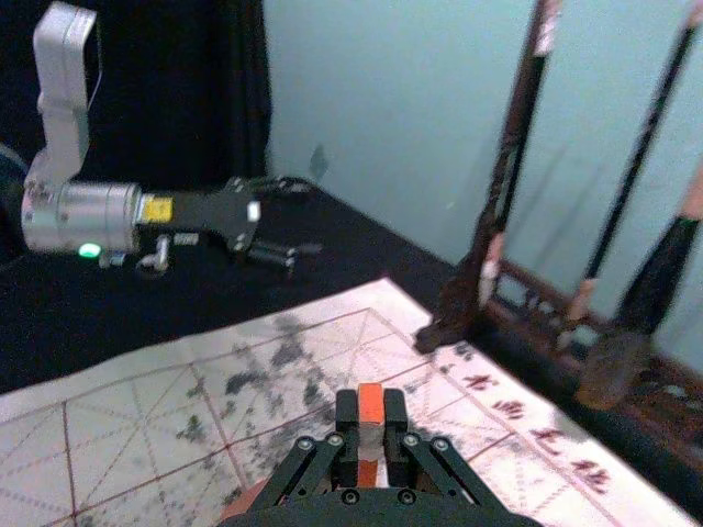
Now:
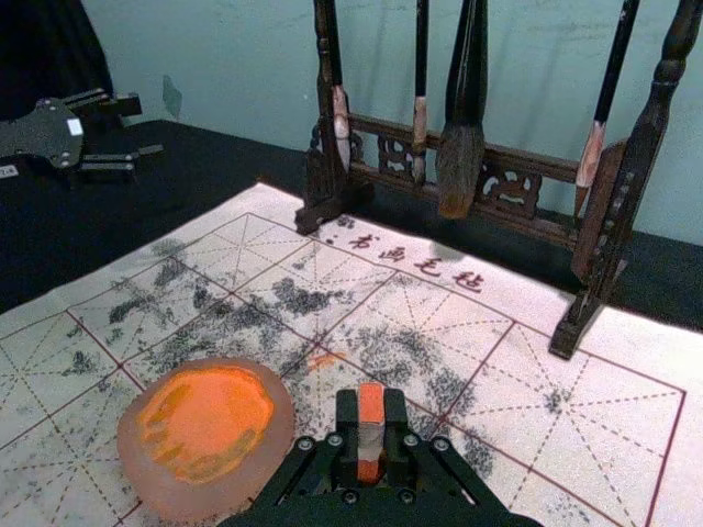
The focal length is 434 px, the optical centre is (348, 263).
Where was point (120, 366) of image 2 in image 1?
[227, 446]
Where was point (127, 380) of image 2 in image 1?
[231, 465]
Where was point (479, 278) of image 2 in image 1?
[603, 474]
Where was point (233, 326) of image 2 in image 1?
hidden
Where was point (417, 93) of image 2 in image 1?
[589, 275]
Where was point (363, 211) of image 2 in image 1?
[482, 343]
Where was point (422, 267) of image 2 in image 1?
[539, 437]
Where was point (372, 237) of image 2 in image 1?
[489, 380]
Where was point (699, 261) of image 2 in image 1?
out of view
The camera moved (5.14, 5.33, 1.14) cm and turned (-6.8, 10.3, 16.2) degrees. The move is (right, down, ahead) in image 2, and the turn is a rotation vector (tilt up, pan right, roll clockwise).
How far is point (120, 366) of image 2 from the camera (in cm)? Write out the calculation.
Same point in image 1: (227, 446)
Lens distortion: small
With the camera's turn undone = (227, 446) rotated by (6.8, -10.3, -16.2) degrees = (198, 434)
Shift in x = 198 - 120 = 78 px
Pixels from centre = 198 - 348 = -150 px
Depth = (focal length * move right - pixels from centre * move ahead) / shift = (434 * 5.14 - (-150) * 1.14) / 78 = (2230.76 - (-171)) / 78 = 2401.76 / 78 = 30.8 cm
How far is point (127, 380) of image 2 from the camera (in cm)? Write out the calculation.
Same point in image 1: (231, 465)
Lens distortion: small
With the camera's turn undone = (231, 465) rotated by (6.8, -10.3, -16.2) degrees = (208, 450)
Shift in x = 208 - 127 = 81 px
Pixels from centre = 208 - 348 = -140 px
Depth = (focal length * move right - pixels from centre * move ahead) / shift = (434 * 5.14 - (-140) * 1.14) / 81 = (2230.76 - (-159.6)) / 81 = 2390.36 / 81 = 29.5 cm
